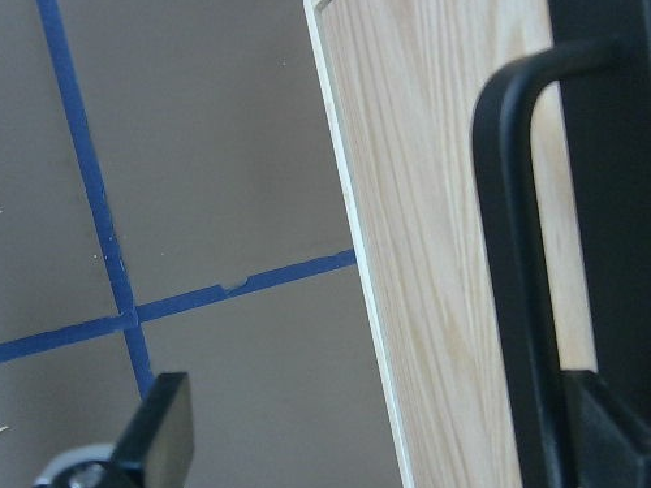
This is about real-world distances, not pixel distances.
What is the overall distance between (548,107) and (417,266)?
0.139m

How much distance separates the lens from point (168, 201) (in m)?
0.347

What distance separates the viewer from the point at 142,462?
0.110 metres

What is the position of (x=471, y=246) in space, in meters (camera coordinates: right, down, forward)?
(0.060, 0.001, 0.251)

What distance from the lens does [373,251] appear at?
358 millimetres

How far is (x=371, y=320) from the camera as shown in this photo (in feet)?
1.268

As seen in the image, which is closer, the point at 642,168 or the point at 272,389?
the point at 642,168

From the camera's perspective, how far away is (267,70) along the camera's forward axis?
35.8 cm

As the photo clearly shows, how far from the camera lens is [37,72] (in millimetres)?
323

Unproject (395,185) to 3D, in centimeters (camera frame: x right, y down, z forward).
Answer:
(3.5, -2.9, 30.6)

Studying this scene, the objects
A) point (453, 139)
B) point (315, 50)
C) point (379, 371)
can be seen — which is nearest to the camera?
point (453, 139)

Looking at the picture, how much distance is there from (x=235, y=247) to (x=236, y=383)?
3.22 inches

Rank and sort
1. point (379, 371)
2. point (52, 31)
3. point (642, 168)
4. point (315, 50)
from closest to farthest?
point (642, 168)
point (52, 31)
point (315, 50)
point (379, 371)

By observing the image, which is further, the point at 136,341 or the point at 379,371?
the point at 379,371

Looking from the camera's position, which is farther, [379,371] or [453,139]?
[379,371]

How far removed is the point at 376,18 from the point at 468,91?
0.259 ft

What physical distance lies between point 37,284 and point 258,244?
0.123 meters

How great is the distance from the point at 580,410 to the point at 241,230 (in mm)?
257

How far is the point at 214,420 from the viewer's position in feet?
1.197

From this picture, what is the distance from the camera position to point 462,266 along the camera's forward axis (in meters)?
0.261

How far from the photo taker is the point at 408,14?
0.252 meters

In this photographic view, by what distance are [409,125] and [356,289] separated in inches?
5.46

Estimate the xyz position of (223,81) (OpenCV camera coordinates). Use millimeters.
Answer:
(-59, -94, 351)
